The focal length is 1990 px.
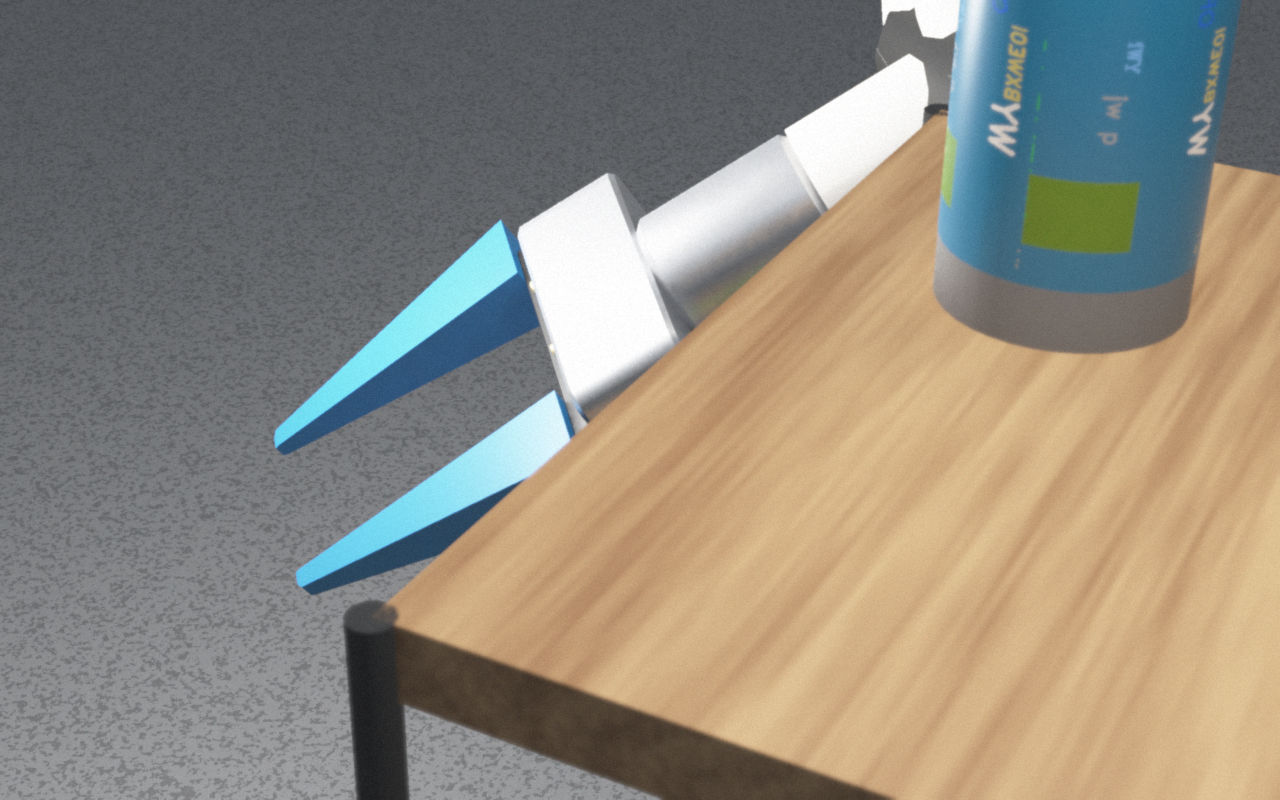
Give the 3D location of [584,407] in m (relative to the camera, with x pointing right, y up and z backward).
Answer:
(-0.018, -0.002, -0.649)

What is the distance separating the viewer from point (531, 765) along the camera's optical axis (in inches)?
40.91

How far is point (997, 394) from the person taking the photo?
42.3 cm

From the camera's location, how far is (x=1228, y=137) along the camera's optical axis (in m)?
1.817

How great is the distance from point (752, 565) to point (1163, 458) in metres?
0.094

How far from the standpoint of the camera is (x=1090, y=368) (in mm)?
434

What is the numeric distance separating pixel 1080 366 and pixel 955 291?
34 millimetres

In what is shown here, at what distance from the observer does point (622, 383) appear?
647 mm

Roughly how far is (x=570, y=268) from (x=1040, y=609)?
13.93 inches

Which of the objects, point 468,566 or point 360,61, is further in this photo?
point 360,61

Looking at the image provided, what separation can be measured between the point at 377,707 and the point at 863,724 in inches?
3.47

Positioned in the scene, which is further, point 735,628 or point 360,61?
point 360,61

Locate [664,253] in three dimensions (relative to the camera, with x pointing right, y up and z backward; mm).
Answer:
(8, 49, -664)

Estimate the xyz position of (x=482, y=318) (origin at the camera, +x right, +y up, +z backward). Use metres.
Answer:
(-0.057, 0.030, -0.720)

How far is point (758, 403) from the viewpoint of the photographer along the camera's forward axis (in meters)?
0.419

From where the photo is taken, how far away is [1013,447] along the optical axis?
0.404 m

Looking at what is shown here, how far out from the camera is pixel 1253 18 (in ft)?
6.933

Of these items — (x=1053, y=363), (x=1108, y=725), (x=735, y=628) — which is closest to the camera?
(x=1108, y=725)

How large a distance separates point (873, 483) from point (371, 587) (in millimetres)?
819

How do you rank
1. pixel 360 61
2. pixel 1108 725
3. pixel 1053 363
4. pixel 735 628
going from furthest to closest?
pixel 360 61, pixel 1053 363, pixel 735 628, pixel 1108 725

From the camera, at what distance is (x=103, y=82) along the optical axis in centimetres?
190.3

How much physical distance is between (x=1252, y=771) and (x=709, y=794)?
8.7cm
